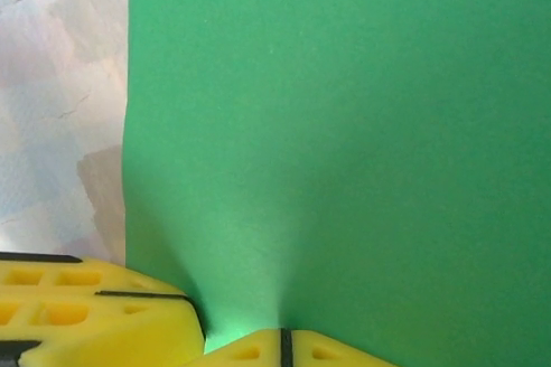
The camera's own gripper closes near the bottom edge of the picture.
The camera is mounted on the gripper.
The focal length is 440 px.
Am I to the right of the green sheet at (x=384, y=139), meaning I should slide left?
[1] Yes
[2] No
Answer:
[2] No
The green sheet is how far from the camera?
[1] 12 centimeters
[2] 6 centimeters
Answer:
[2] 6 centimeters
